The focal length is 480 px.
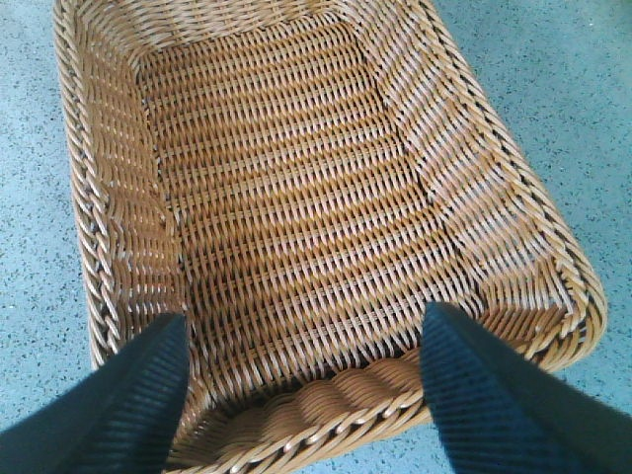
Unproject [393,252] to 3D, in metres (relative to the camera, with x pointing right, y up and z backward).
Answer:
(0.048, -0.023, -0.304)

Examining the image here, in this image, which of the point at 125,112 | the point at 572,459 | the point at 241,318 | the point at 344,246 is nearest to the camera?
the point at 572,459

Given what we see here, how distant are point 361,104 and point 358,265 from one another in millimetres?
125

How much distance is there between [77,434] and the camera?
0.068 metres

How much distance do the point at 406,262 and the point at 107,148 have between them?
0.635 feet

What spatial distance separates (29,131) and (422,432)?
0.335 metres

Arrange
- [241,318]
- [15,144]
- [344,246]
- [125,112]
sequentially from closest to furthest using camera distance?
1. [241,318]
2. [344,246]
3. [125,112]
4. [15,144]

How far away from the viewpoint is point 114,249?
0.253 m

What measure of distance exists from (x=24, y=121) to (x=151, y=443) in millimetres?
346

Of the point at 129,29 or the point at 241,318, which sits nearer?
the point at 241,318

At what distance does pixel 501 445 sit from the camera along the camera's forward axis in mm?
79

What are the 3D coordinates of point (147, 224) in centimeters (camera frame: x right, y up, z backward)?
(-10.1, -0.6, -28.9)

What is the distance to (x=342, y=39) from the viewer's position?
14.89 inches

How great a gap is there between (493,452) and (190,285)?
0.238m

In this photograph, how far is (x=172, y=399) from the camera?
10.3 cm

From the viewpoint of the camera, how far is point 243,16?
14.86 inches

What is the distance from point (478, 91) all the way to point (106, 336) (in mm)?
244

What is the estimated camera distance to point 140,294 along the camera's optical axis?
0.256m

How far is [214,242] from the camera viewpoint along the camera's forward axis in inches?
12.10

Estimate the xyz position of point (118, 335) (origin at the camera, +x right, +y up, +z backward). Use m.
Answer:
(-0.093, -0.056, -0.228)

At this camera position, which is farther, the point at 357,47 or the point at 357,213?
the point at 357,47

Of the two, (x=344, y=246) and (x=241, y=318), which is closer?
(x=241, y=318)

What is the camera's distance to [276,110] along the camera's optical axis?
1.153 ft
